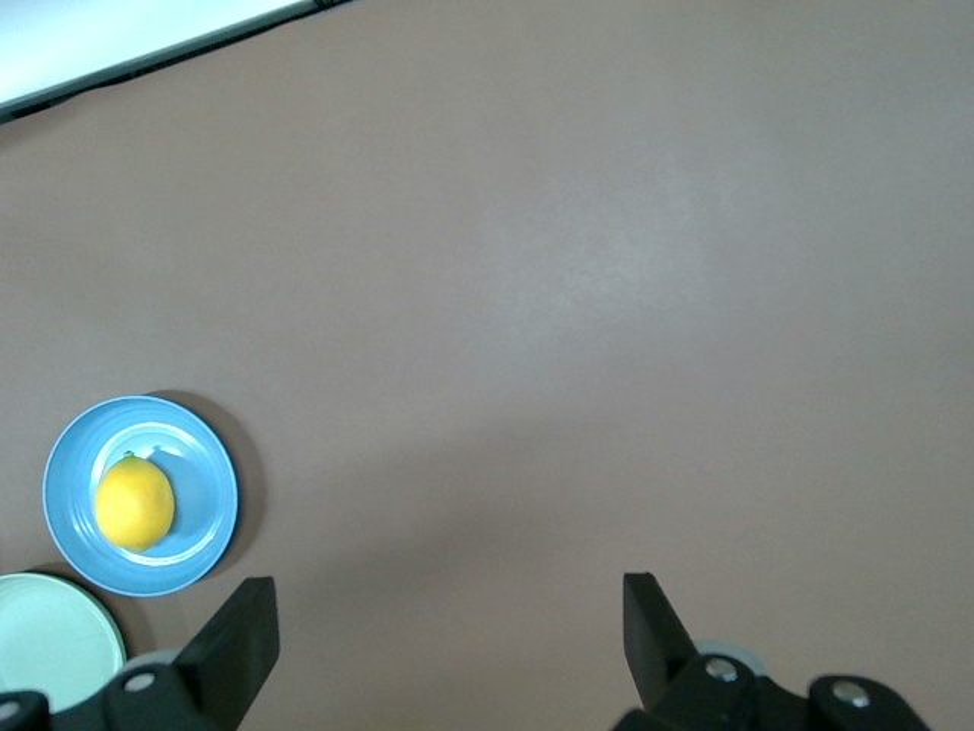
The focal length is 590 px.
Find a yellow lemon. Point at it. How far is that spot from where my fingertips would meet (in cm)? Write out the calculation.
Where the fingertips would meet: at (451, 582), depth ≈ 16.4 cm
Yellow lemon: at (134, 503), depth ≈ 53.2 cm
Forward = object depth − fingertip depth = 53.2 − 16.4 = 36.8 cm
Right of the fingertips ≈ -31.3 cm
Down from the fingertips ≈ 6.4 cm
Total distance = √(forward² + right² + down²) = √(36.8² + (-31.3)² + 6.4²) = 48.7 cm
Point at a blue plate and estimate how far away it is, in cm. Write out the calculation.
Location: (201, 530)
Opposite edges: (140, 396), (140, 596)
Size in pixels = 596 − 396 = 200 px
True size ≈ 19.7 cm
Depth = focal length × true size / size in pixels = 590 × 19.7 / 200 = 58.1 cm
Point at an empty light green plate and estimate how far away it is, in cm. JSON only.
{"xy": [54, 643], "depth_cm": 59.6}
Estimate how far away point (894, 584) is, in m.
0.547
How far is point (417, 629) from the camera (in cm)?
58.0
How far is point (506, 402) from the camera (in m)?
0.566
